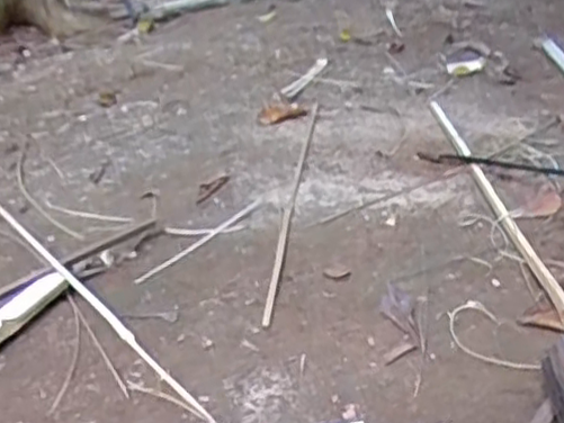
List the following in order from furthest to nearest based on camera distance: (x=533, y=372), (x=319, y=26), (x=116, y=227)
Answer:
(x=319, y=26) > (x=116, y=227) > (x=533, y=372)

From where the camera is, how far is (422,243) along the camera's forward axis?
4.045 ft

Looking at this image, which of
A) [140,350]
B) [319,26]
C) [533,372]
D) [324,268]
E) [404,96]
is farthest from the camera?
[319,26]

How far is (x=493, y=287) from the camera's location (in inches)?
43.59

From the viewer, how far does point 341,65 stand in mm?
2144

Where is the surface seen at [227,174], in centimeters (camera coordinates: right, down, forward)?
(-11.5, -7.8, 157.9)

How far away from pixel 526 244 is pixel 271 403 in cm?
50.5

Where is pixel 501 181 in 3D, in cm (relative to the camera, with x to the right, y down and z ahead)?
(41.4, -5.6, 138.8)

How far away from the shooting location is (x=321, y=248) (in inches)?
50.10

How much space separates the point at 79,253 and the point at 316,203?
445 mm

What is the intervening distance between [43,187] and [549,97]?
120.9 centimetres

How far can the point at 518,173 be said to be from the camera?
56.09 inches

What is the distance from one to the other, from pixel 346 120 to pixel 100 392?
100.3 centimetres

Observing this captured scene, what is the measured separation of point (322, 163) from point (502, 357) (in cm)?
69.5

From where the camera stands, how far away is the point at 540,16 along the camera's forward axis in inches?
97.87

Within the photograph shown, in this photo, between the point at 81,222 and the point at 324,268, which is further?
the point at 81,222

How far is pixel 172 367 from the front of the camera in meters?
1.02

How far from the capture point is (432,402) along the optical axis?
2.956 ft

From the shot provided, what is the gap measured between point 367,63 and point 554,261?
1121mm

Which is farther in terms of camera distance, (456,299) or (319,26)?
(319,26)

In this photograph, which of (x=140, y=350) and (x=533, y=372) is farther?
(x=140, y=350)

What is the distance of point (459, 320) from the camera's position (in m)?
1.04

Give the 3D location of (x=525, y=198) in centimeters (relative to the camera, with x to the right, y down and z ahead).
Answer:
(44.0, -2.3, 133.1)
